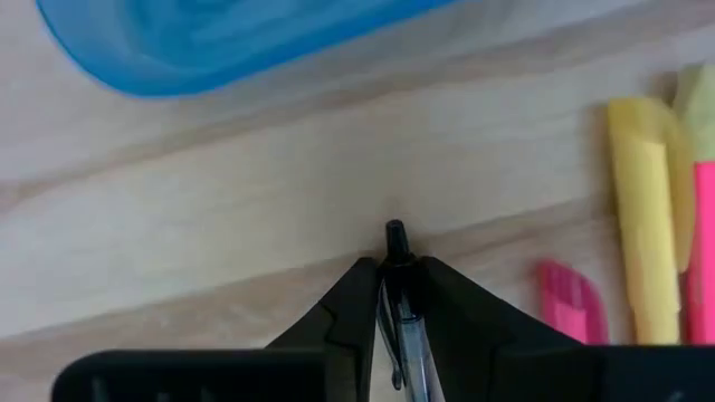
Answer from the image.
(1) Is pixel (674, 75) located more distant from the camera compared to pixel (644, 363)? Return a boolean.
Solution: true
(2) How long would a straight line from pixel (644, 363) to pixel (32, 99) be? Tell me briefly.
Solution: The 3D distance between pixel (644, 363) and pixel (32, 99) comes to 0.157 m.
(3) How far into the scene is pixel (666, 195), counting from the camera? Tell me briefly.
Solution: The distance from the camera to pixel (666, 195) is 0.100 m.
